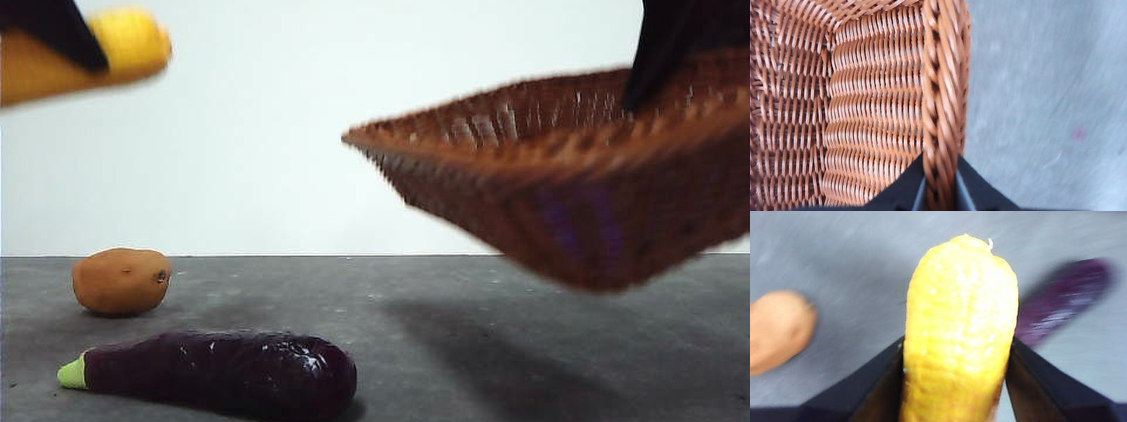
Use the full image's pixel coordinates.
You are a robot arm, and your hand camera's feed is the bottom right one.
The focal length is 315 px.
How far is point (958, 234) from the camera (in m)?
0.341
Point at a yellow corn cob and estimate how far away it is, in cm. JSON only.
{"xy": [961, 343], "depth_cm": 9.9}
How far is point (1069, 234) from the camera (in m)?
0.329
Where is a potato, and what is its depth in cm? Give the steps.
Pixel: (770, 333)
Edges: (751, 303), (784, 363)
Size in the image = sqrt((784 - 751)**2 + (363 - 303)**2) = 68 px
Real size ~ 6.2 cm
Depth = focal length * real size / size in the image = 315 * 6.2 / 68 = 28.7 cm
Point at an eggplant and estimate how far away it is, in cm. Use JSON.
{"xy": [1065, 297], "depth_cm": 27.1}
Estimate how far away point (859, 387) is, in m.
0.095
